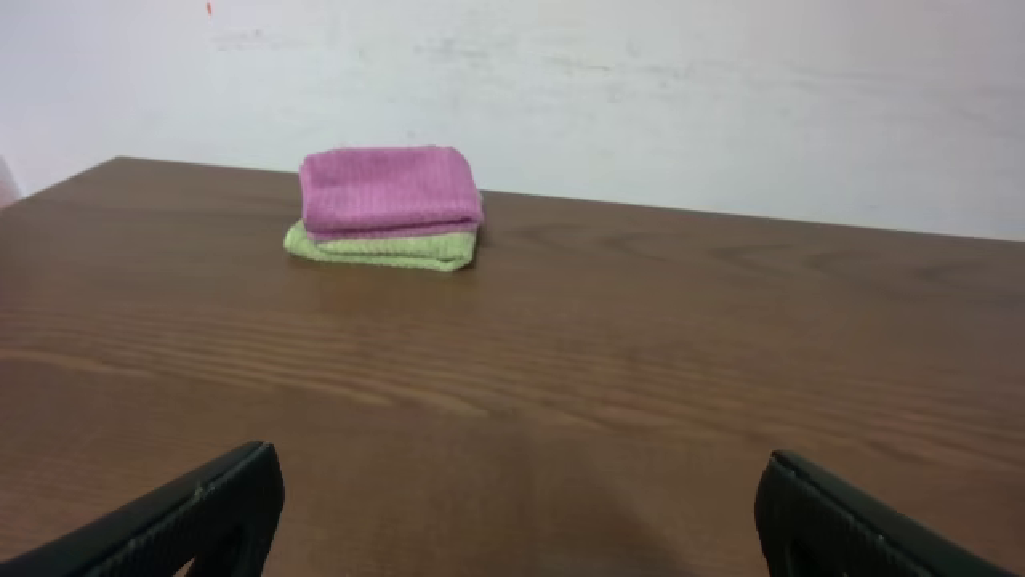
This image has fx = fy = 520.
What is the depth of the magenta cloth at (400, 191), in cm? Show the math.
Real size ≈ 15.2 cm
Opposite edges: (302, 197), (475, 187)
Size in the image = √((475 − 302)² + (197 − 187)²) = 173 px
Depth = focal length × real size / size in the image = 520 × 15.2 / 173 = 45.7 cm
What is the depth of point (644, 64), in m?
0.570
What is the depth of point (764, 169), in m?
0.611
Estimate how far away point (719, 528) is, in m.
0.269
